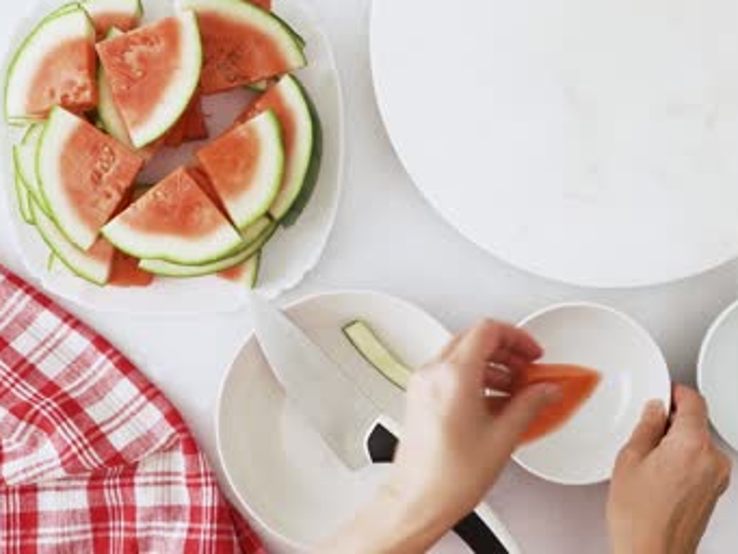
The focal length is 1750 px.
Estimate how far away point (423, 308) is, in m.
1.375
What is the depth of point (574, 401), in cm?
135.9
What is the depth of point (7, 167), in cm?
134.3
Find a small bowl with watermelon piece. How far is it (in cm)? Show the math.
Pixel: (589, 390)
Edge pixels: (568, 483), (611, 308)
Size in pixels = sqrt((611 - 568)^2 + (483 - 308)^2) = 180 px
Actual size: about 14.0 cm
Distance = focal length * actual size / size in pixels = 1750 * 14.0 / 180 = 136.1 cm
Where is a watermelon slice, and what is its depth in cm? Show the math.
Pixel: (293, 143)
Edge pixels: (286, 76), (293, 223)
Size in pixels = sqrt((293 - 286)^2 + (223 - 76)^2) = 147 px
Actual size: about 11.1 cm
Distance = focal length * actual size / size in pixels = 1750 * 11.1 / 147 = 132.1 cm
